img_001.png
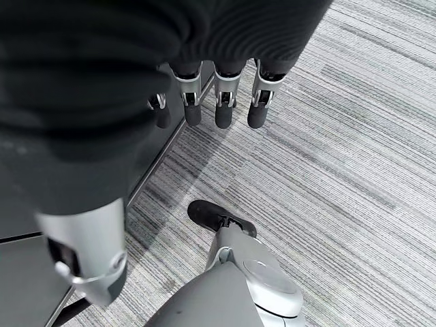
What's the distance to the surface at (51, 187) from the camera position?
80 mm.
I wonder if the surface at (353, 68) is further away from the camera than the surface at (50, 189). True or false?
True.
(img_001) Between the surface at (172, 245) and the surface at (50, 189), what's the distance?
562 mm.
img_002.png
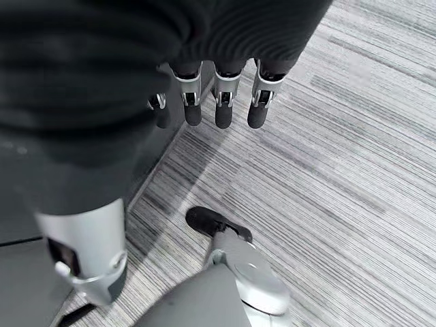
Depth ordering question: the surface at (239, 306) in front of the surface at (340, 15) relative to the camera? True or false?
True.
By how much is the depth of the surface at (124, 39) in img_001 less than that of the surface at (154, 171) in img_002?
432 mm.
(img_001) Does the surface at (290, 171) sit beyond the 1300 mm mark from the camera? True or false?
False.
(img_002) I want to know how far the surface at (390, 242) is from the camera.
522 mm.
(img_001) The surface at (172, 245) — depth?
605 mm.
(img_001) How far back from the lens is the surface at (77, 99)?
63 mm.
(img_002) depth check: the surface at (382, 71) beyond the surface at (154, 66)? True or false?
True.
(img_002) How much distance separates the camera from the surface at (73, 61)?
48 mm.
